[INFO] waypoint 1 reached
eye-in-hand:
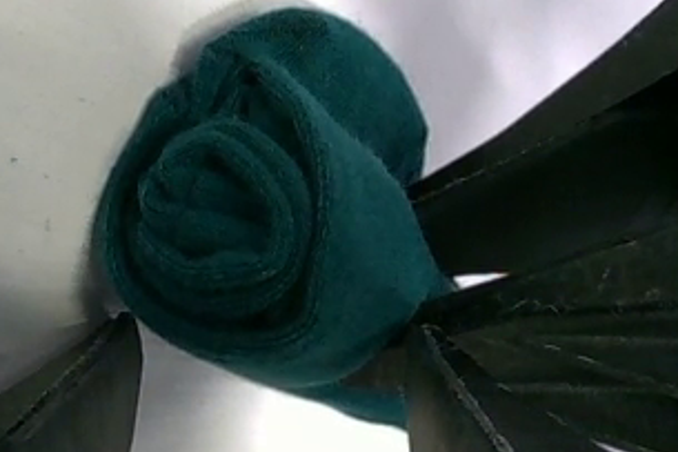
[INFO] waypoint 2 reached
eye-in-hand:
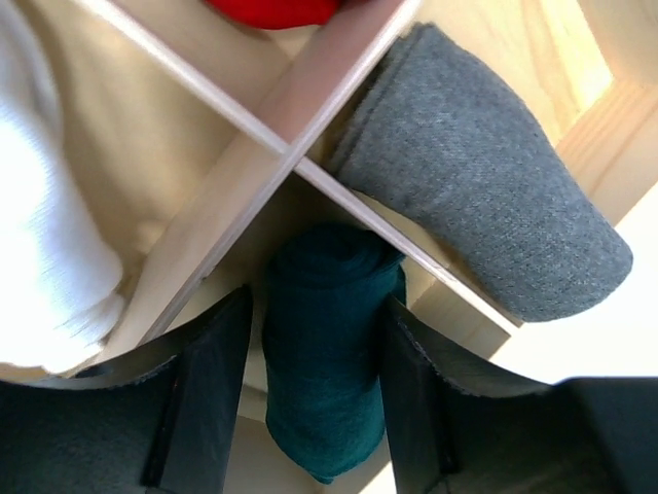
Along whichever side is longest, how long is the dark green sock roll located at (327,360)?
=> 3.6 inches.
